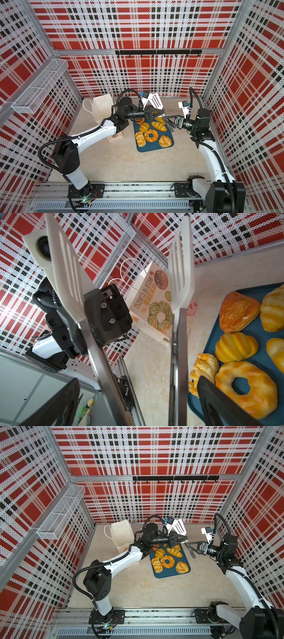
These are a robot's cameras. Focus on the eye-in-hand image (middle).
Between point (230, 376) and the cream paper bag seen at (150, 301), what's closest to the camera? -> point (230, 376)
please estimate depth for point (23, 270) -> 62.9 cm
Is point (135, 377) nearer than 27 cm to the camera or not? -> no
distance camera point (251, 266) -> 42.7 cm
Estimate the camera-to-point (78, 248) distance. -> 68.9 cm
